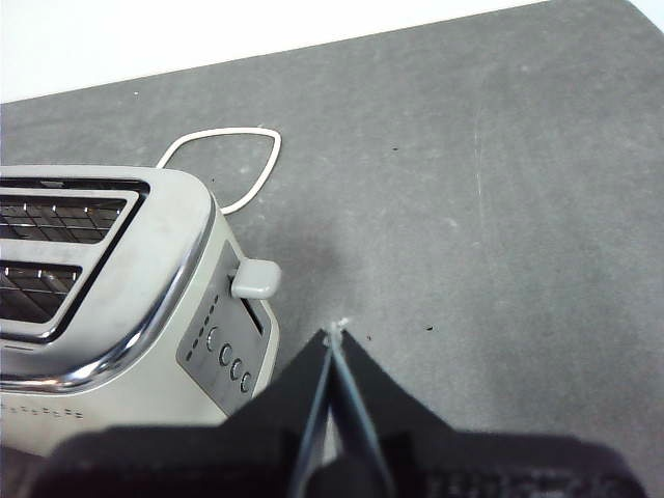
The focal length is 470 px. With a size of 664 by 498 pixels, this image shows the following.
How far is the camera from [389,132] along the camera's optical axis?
0.573 metres

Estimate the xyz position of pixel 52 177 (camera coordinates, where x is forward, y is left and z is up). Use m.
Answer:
(0.305, 0.187, 0.045)

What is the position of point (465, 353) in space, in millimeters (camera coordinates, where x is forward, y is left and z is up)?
(381, -102, -86)

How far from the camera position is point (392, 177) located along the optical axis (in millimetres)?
522

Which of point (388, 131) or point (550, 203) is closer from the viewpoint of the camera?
point (550, 203)

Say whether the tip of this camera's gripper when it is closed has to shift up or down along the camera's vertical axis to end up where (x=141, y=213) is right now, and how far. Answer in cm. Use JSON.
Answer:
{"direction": "up", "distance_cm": 4.6}

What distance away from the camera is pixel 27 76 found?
757 mm

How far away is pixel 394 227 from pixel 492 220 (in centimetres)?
9.6

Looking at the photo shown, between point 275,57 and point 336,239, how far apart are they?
1.295ft

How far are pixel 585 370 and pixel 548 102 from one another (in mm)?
340

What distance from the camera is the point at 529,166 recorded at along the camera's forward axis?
1.635ft

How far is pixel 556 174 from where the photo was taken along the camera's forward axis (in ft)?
1.590

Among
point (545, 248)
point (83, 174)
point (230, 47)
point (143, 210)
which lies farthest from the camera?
point (230, 47)

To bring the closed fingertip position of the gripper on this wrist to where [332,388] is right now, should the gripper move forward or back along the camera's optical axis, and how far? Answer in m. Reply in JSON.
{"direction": "back", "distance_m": 0.020}

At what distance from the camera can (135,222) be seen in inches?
10.70

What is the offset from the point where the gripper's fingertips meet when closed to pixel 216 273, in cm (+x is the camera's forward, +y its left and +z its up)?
(14.5, 7.4, 1.0)

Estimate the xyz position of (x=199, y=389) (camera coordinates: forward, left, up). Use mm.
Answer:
(275, 82, -83)

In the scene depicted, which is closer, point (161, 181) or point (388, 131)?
point (161, 181)

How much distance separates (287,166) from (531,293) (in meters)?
0.311

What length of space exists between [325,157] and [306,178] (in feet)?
0.134

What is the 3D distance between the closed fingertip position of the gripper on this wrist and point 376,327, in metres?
0.280

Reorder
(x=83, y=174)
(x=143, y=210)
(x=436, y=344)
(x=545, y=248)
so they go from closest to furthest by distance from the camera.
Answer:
(x=143, y=210)
(x=83, y=174)
(x=436, y=344)
(x=545, y=248)

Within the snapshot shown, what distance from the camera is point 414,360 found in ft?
1.260

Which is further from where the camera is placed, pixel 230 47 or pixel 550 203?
pixel 230 47

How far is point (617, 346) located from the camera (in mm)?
365

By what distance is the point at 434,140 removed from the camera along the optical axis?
21.66 inches

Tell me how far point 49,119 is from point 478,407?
0.735 m
